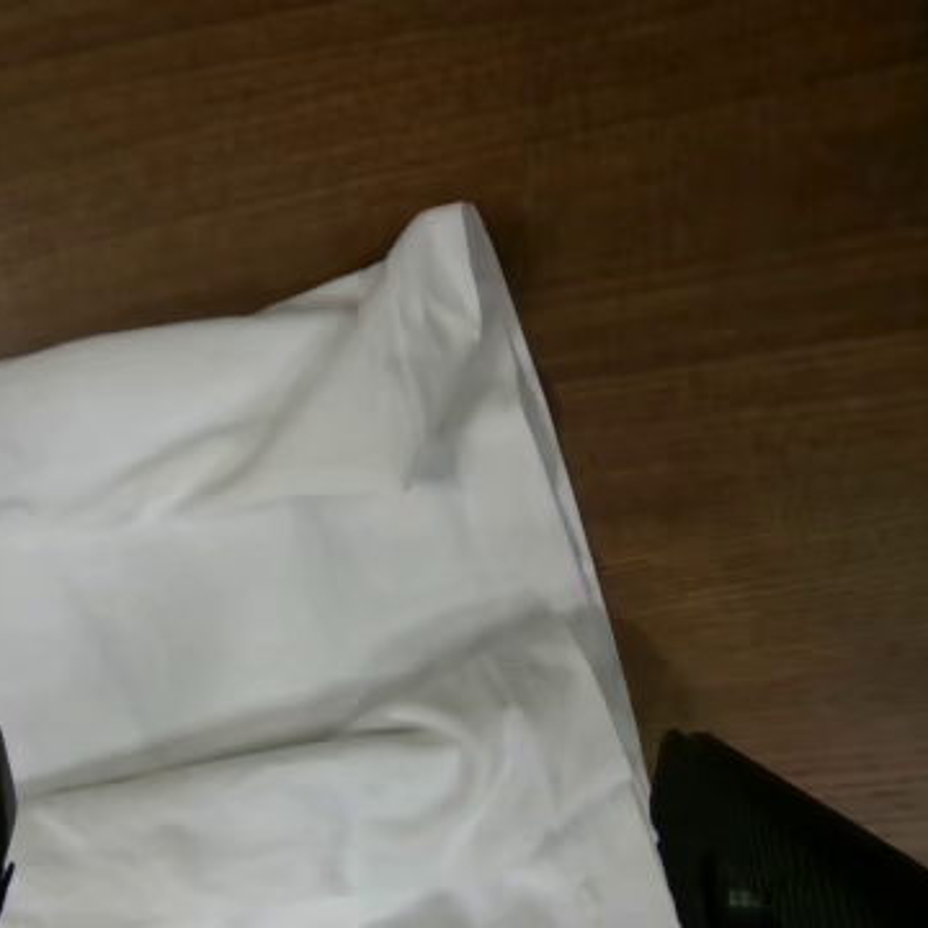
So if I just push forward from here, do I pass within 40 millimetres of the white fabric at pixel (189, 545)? Nope
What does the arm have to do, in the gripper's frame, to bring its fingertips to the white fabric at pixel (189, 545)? Left 51 millimetres; down 60 millimetres; forward 152 millimetres
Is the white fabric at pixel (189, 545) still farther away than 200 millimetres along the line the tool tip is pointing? Nope
